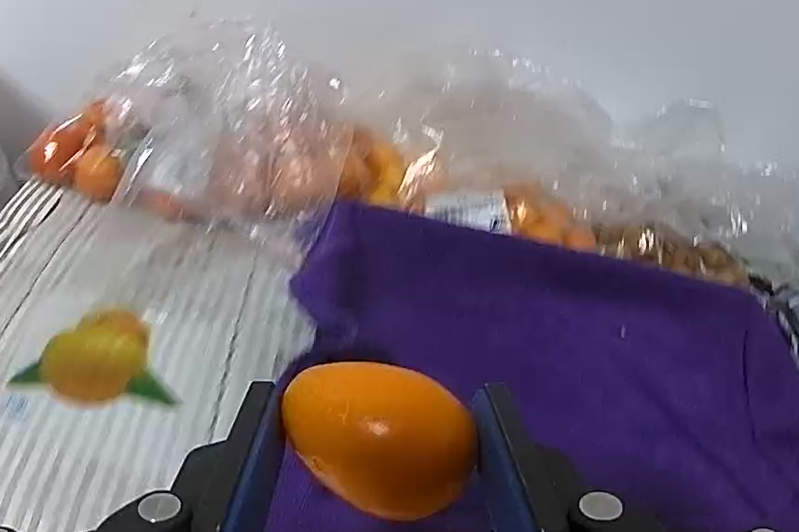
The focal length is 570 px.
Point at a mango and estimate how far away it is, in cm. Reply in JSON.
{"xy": [378, 436], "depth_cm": 10.2}
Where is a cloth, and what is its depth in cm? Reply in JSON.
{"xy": [574, 352], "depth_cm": 33.4}
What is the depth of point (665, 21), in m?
0.406
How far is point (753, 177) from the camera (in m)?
0.384
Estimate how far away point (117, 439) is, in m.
0.228
